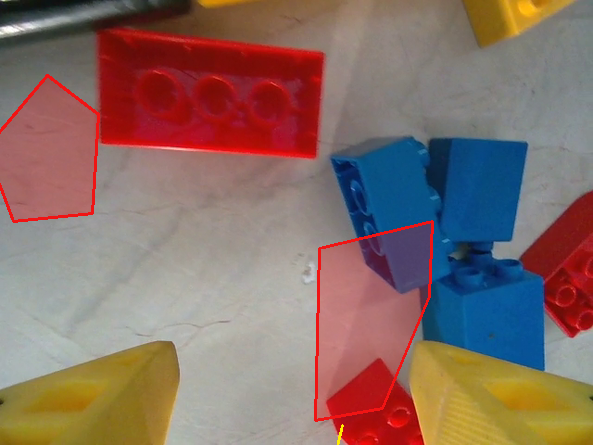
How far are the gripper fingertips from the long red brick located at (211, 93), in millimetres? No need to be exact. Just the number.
78
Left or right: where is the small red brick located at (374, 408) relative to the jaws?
right
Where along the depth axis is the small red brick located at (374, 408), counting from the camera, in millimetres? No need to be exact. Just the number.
141
